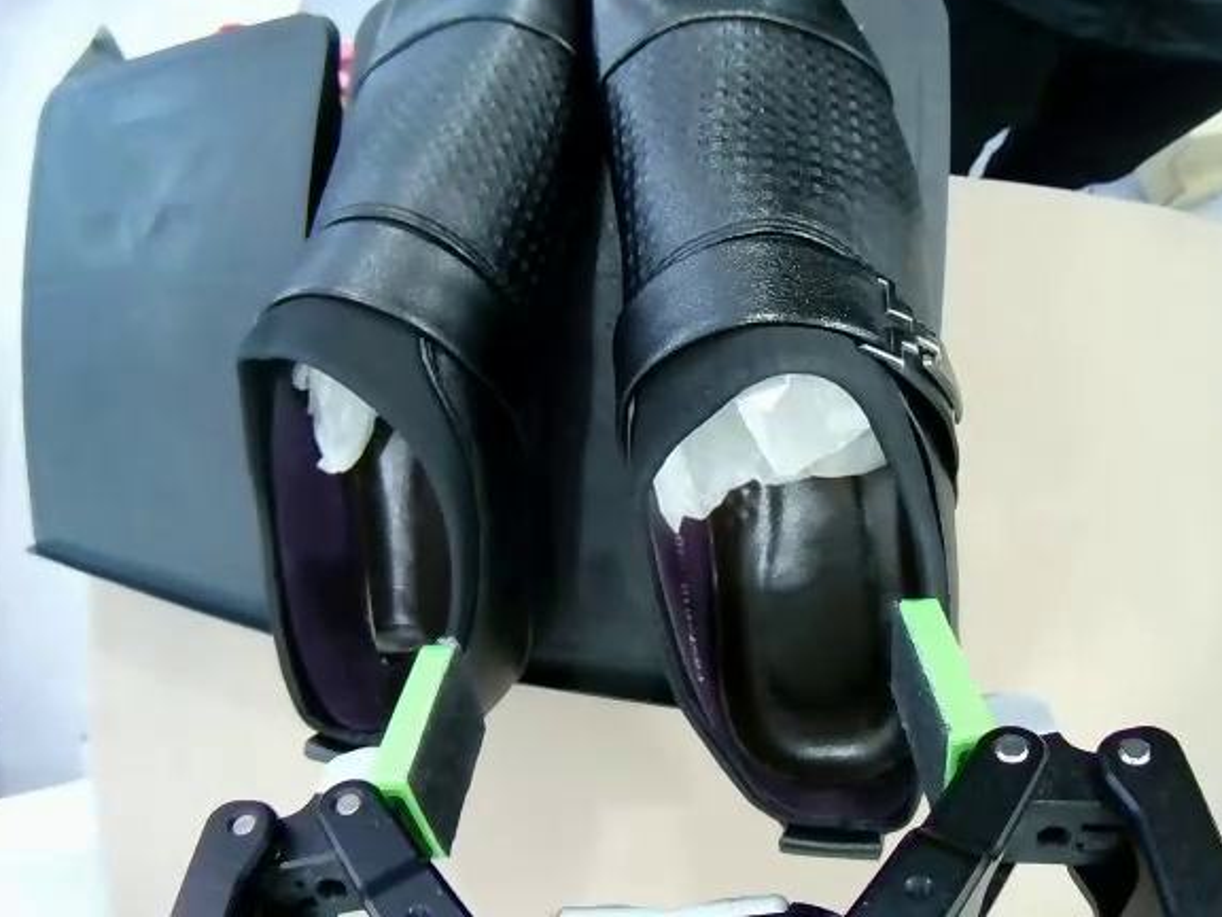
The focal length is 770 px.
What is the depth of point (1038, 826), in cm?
8.4
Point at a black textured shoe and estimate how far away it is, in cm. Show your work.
Pixel: (764, 185)
Edges: (619, 381), (943, 355)
Size in pixels = sqrt((943 - 619)^2 + (381 - 355)^2) = 325 px
Actual size: about 6.9 cm
Depth = focal length * actual size / size in pixels = 770 * 6.9 / 325 = 16.3 cm
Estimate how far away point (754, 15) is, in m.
0.185
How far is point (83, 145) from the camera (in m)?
0.285
